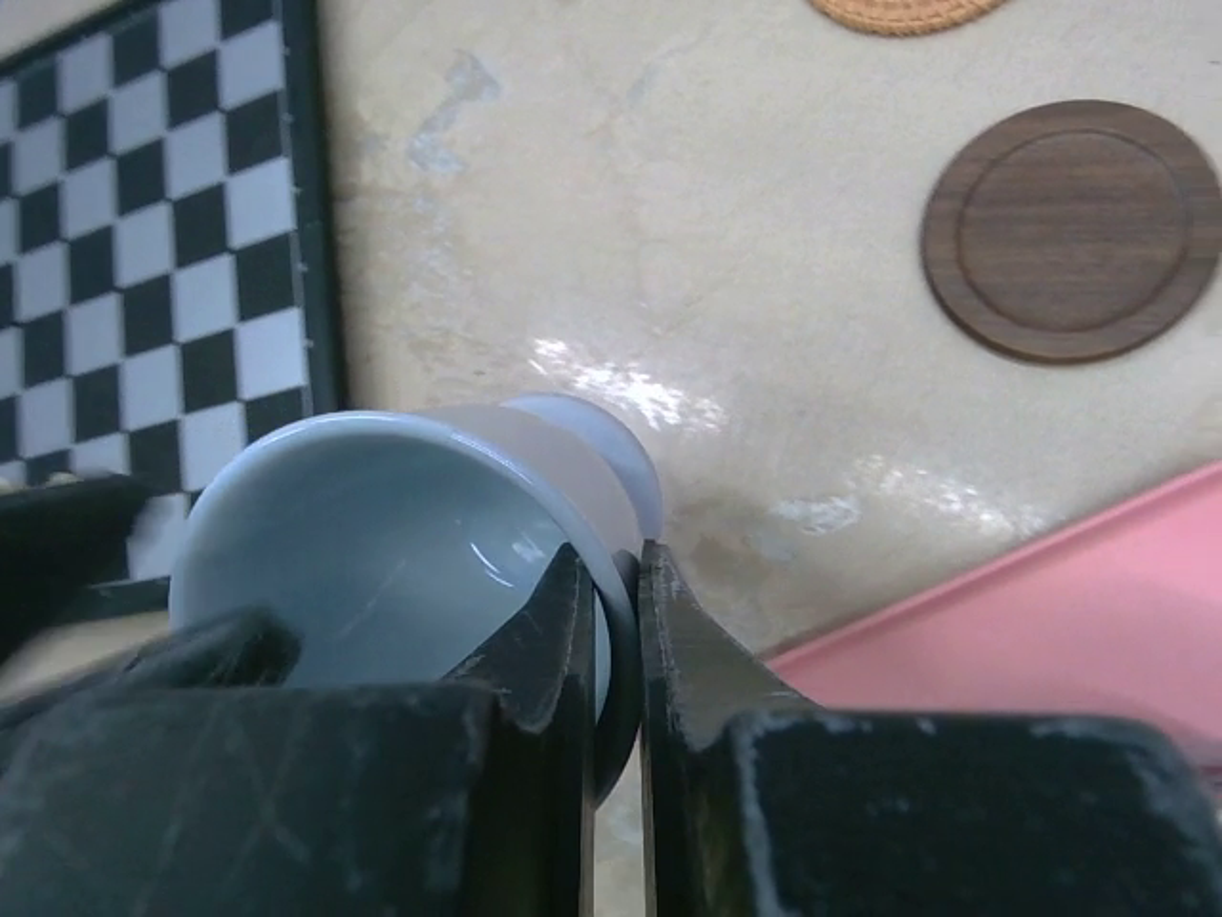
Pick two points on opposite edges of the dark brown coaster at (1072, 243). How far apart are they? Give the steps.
Actual size: about 8.9 cm
Edges: (1072, 102), (1072, 360)
Size in pixels = 360 - 102 = 258 px
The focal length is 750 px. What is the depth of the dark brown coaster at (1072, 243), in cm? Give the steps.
Depth = focal length * actual size / size in pixels = 750 * 8.9 / 258 = 25.9 cm
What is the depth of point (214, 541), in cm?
13.2
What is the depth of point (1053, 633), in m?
0.241
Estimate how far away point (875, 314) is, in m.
0.270
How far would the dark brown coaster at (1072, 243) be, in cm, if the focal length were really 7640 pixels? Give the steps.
Depth = focal length * actual size / size in pixels = 7640 * 8.9 / 258 = 263.6 cm
